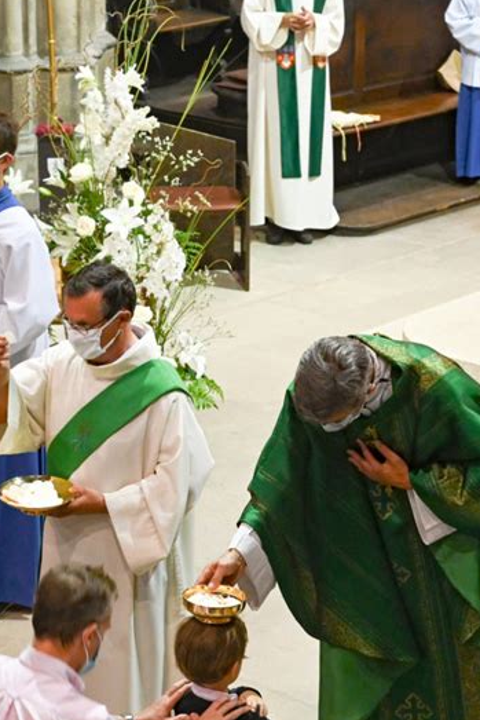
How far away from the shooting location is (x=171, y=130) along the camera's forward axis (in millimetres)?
18913

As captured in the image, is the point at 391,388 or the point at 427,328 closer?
the point at 391,388

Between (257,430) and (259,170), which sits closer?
(257,430)

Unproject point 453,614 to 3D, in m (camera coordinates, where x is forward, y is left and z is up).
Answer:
(8.32, -0.53, -0.63)

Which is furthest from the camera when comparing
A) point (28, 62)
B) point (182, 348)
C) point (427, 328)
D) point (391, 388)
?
point (28, 62)

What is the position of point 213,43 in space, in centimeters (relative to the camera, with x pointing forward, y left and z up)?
(2208, 17, 207)

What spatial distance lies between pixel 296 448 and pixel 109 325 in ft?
2.11

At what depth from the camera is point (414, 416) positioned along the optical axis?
8.09 m

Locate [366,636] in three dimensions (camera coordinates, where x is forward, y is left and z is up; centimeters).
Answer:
(841, -32, -69)

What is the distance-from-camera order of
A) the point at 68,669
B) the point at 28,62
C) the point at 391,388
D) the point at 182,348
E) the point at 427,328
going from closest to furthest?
the point at 68,669 → the point at 391,388 → the point at 182,348 → the point at 427,328 → the point at 28,62

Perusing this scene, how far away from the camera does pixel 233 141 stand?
61.6 feet

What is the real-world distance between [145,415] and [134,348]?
176 mm

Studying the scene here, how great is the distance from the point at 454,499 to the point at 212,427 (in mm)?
6459

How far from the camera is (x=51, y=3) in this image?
60.2ft

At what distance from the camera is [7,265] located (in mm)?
10698

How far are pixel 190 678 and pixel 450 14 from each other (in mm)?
14718

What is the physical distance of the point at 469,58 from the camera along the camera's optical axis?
21930 mm

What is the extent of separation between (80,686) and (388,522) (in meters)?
1.59

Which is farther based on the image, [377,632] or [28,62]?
[28,62]

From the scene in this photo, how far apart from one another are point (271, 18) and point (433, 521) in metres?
11.3

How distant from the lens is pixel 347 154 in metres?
21.7

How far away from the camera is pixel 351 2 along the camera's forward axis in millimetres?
21553

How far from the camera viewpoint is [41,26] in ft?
63.4
